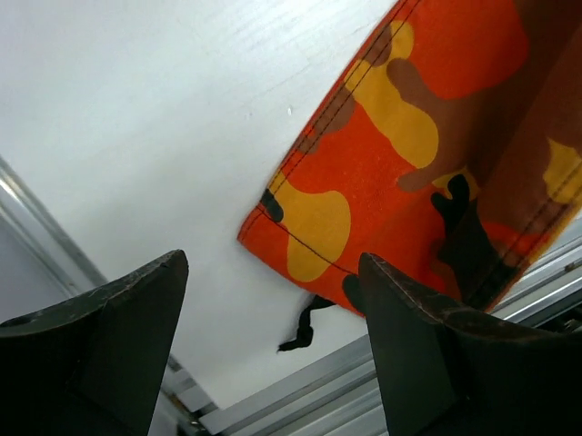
<question>Is the target, the cloth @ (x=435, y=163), left or right of where the fingers are?</question>
<answer>right</answer>
<question>Is the black strap on the gripper's right or left side?</question>
<answer>right</answer>
<question>Along the gripper's forward direction, how far do the fingertips have left to the cloth? Use cm. A rough figure will do. Digits only.</question>
<answer>8</answer>
